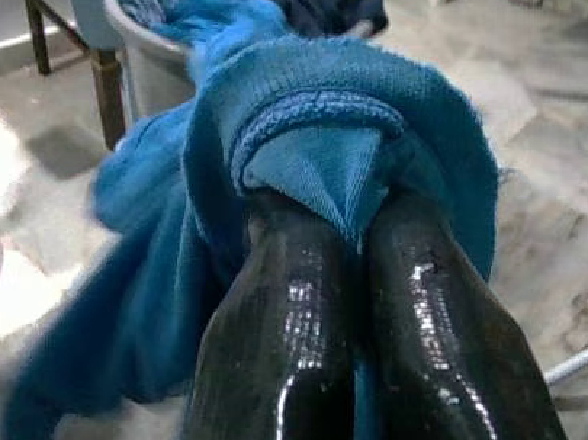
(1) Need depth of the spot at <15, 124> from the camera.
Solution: It's roughly 1.415 m from the lens.
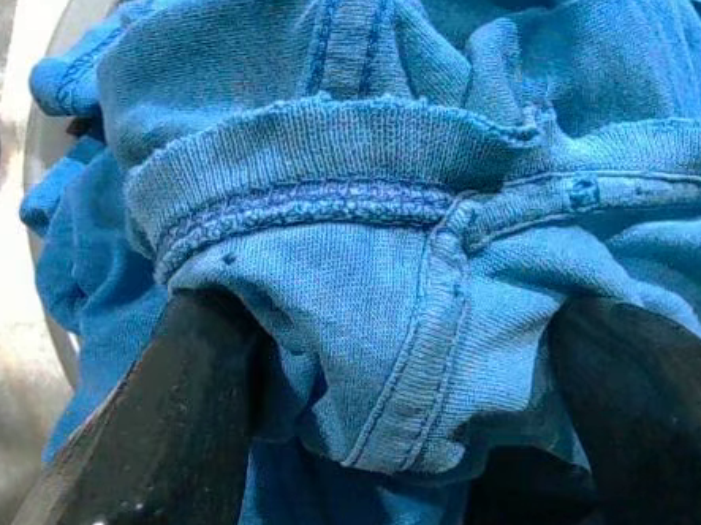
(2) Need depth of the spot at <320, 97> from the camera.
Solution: It's roughly 0.095 m from the lens.
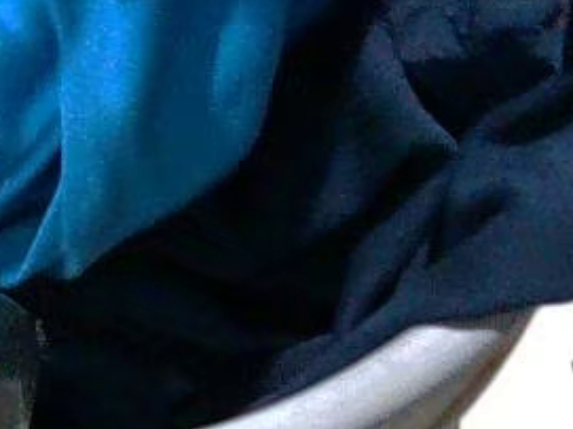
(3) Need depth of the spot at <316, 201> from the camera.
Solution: It's roughly 0.224 m from the lens.
